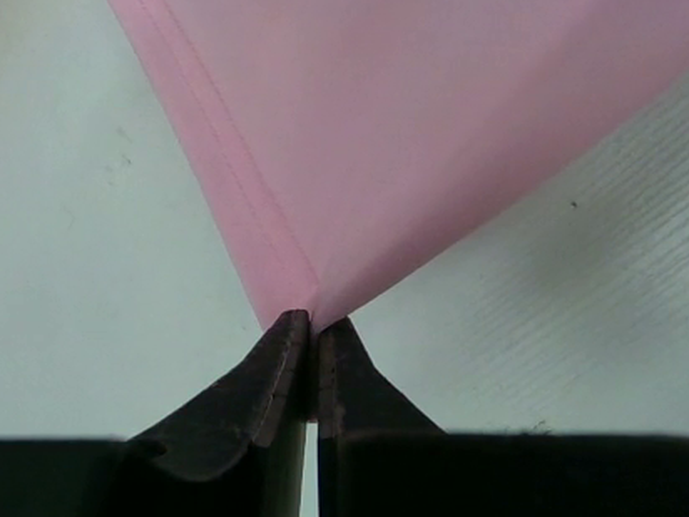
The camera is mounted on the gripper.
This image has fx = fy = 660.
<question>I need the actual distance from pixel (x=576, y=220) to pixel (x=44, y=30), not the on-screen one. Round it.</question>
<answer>As the crow flies, pixel (x=576, y=220) to pixel (x=44, y=30) is 8 inches.</answer>
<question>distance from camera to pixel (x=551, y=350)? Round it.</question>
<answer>The estimated depth of pixel (x=551, y=350) from the camera is 9 inches.</answer>
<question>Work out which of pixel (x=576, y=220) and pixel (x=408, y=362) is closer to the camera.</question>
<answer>Of pixel (x=576, y=220) and pixel (x=408, y=362), the one in front from the camera's view is pixel (x=576, y=220).</answer>
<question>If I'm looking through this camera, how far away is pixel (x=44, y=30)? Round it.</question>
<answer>Pixel (x=44, y=30) appears at a camera distance of 10 inches.</answer>
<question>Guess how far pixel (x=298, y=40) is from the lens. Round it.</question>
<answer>As far as I can tell, pixel (x=298, y=40) is 9 inches from the camera.</answer>
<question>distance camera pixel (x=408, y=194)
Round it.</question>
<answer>Pixel (x=408, y=194) lies at roughly 9 inches from the camera.</answer>
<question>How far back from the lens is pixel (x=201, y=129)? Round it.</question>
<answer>Pixel (x=201, y=129) sits 10 inches from the camera.</answer>
